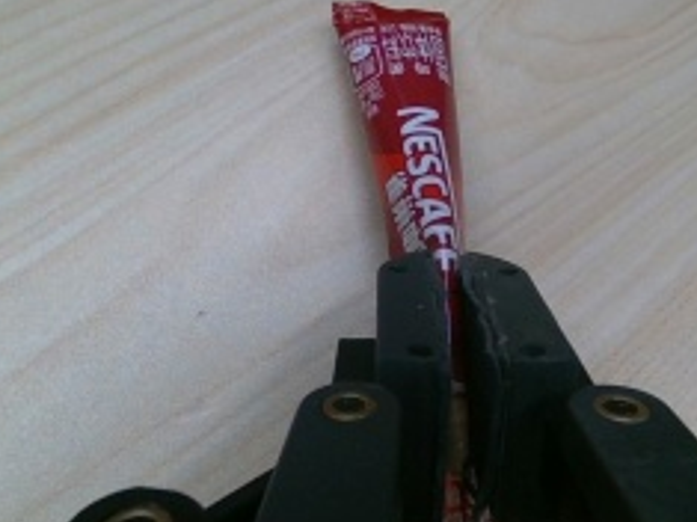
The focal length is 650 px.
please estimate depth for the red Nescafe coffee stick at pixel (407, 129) 4.5 inches.
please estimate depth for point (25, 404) 4.4 inches.
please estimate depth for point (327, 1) 6.3 inches.
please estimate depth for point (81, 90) 5.7 inches.
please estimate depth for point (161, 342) 4.7 inches.
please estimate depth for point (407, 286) 3.6 inches.
